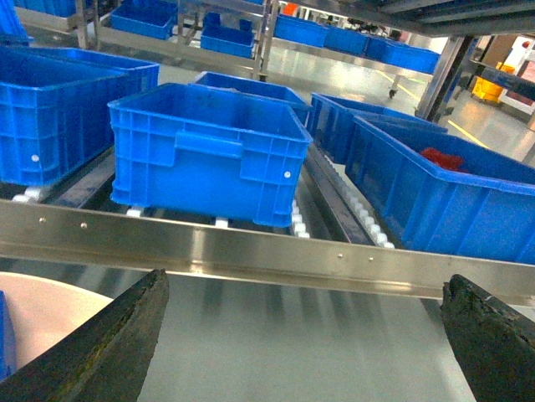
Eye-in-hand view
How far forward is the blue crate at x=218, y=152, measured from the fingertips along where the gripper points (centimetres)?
41.1 cm.
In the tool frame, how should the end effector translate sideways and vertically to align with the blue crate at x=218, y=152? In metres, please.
0.099 m left / 0.116 m down.
